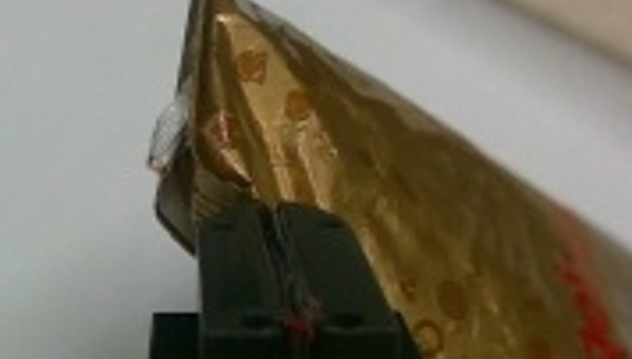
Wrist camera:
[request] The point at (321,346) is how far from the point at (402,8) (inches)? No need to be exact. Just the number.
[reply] 10
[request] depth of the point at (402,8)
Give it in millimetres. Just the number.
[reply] 328
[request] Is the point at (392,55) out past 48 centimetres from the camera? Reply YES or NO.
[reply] NO.
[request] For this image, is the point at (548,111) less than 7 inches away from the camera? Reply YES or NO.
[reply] NO.
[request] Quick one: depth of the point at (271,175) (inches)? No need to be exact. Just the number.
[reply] 5
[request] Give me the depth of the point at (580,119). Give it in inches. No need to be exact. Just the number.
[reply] 11
